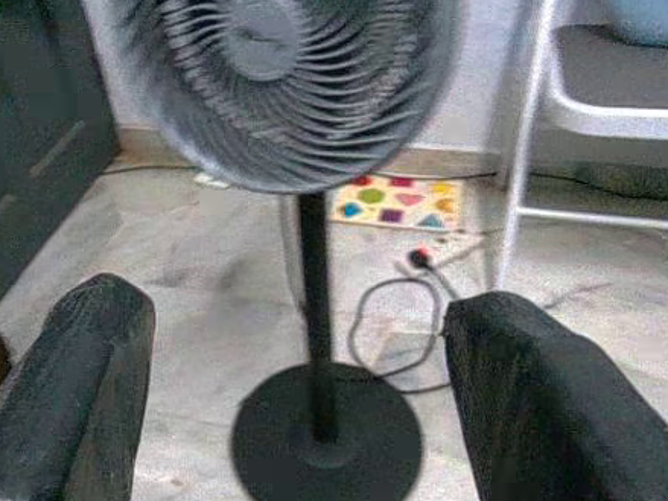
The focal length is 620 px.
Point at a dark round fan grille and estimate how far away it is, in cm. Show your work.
Location: (289, 44)
Edge pixels: (127, 57), (451, 57)
Apparent size = 451 - 127 = 324 px
Actual size ≈ 24.1 cm
Depth = focal length × actual size / apparent size = 620 × 24.1 / 324 = 46.1 cm
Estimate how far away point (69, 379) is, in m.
0.067
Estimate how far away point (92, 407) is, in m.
0.065
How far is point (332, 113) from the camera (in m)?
0.456
